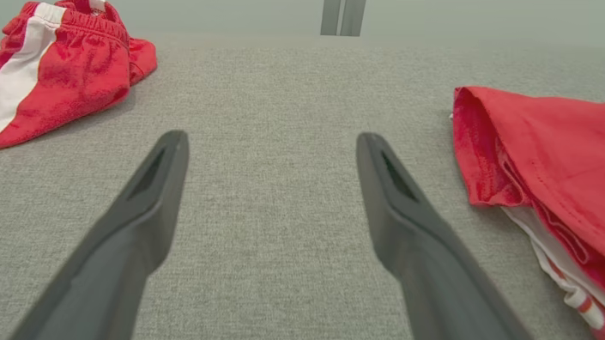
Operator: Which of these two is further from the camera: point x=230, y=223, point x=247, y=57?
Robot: Point x=247, y=57.
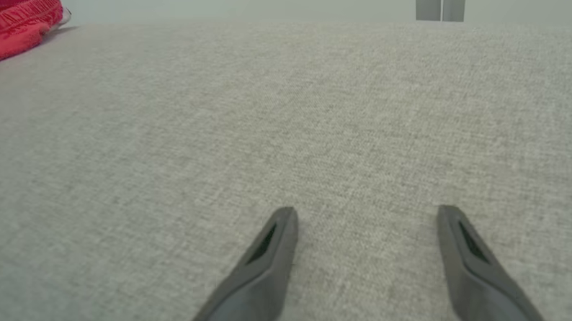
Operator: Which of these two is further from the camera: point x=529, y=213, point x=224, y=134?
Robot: Point x=224, y=134.
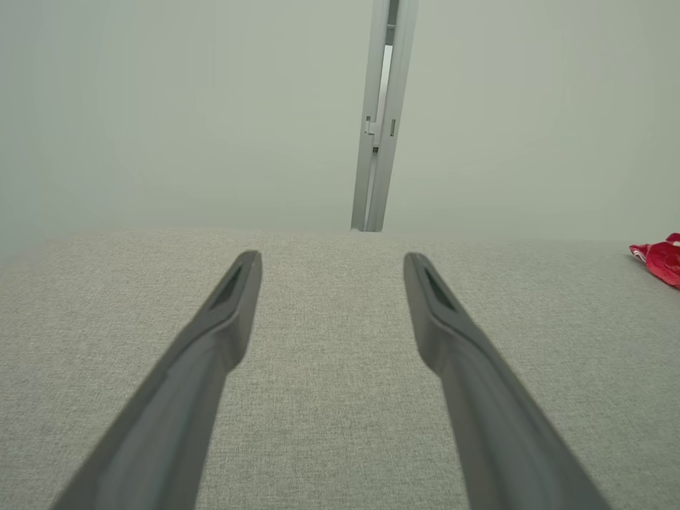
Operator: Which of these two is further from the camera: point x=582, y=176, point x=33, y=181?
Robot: Point x=582, y=176.
